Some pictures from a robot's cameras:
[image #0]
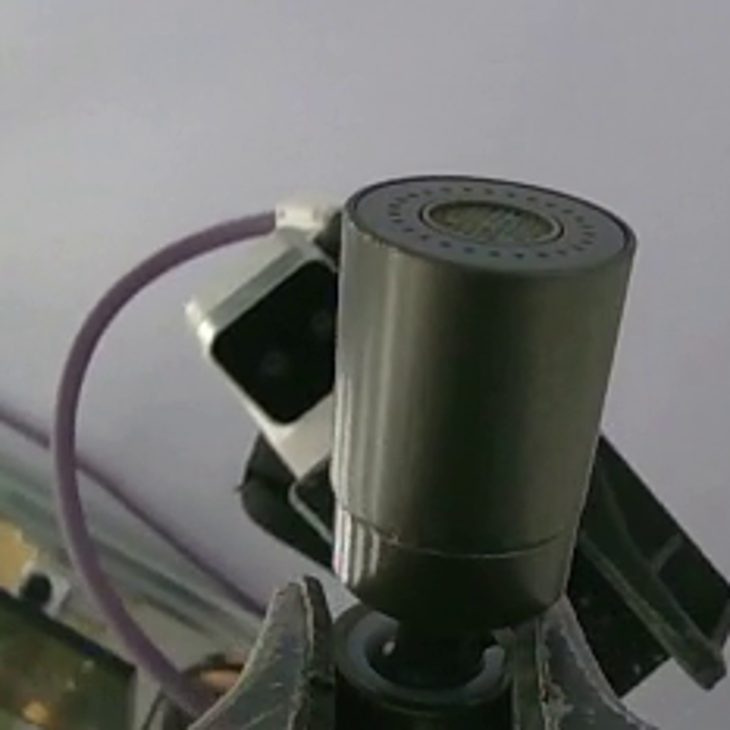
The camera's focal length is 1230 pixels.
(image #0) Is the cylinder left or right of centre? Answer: right
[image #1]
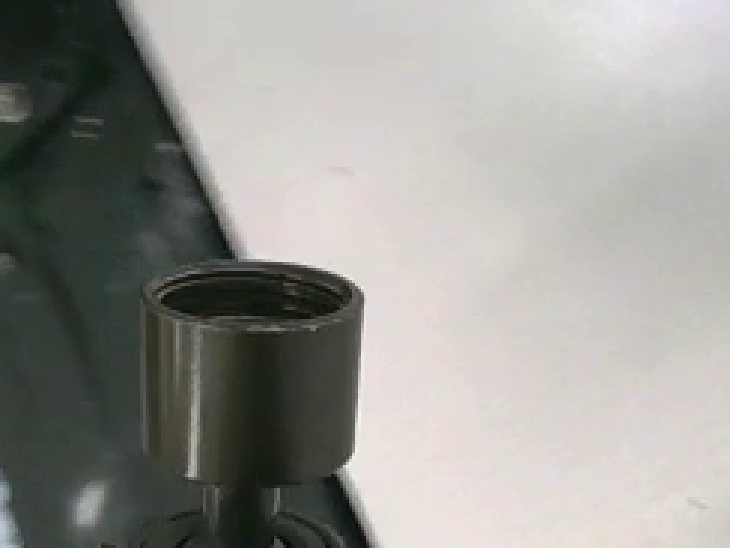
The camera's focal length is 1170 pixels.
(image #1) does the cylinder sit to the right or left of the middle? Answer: left
